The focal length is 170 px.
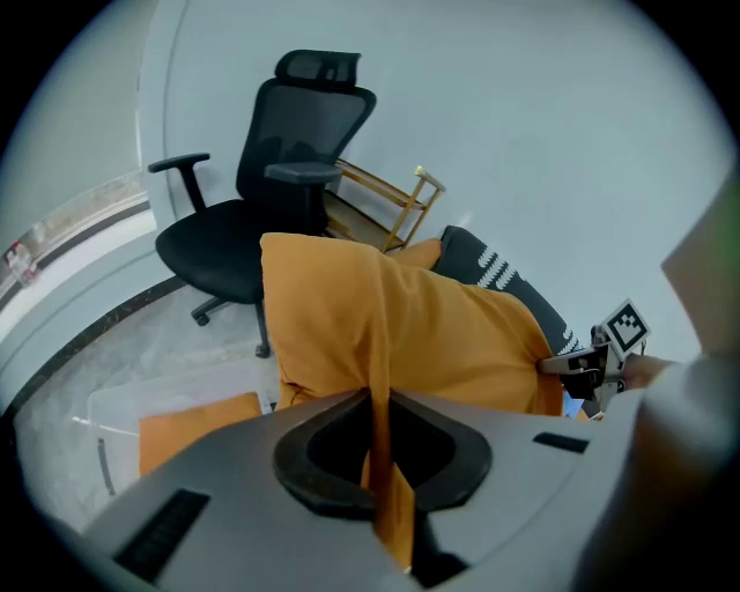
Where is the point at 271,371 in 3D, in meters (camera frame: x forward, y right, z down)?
(0.634, -0.430, 0.304)

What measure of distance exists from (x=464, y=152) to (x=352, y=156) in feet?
2.082

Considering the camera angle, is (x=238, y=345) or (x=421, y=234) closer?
(x=238, y=345)

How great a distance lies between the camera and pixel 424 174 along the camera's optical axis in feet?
1.613

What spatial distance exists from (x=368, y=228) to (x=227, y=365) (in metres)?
0.893

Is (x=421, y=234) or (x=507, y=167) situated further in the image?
(x=421, y=234)

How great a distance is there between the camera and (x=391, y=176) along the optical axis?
834 mm

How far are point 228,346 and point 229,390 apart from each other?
0.642ft

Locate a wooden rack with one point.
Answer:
[389, 202]

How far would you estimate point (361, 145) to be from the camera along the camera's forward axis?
2.676 ft

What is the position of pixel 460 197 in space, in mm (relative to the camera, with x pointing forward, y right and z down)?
(718, 413, -489)

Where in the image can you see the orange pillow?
(405, 335)

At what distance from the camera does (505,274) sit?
699mm

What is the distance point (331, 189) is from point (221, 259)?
2.787 ft

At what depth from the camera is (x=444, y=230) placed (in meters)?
0.776

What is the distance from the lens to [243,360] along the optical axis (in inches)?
24.01

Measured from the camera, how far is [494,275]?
0.720 meters

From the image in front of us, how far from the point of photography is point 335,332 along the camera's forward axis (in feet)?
0.373

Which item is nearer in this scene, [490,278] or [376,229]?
[490,278]

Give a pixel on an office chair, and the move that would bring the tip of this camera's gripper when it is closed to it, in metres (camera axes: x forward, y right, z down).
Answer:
[267, 198], offset (0.490, -0.451, -0.472)

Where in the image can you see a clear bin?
(127, 405)
